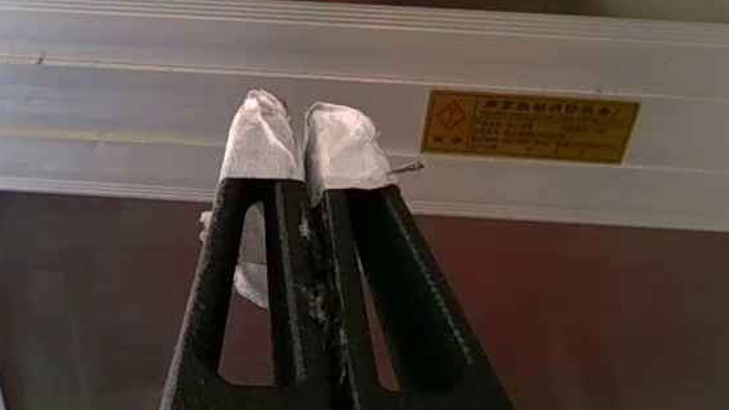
depth reading for the spot at [195, 87] (centimeters) ... 34.9
measured distance the spot at [639, 258] to the spot at [724, 150] (centimeters) ... 6.6
the spot at [111, 85] z distance from camera (centimeters) ... 34.7
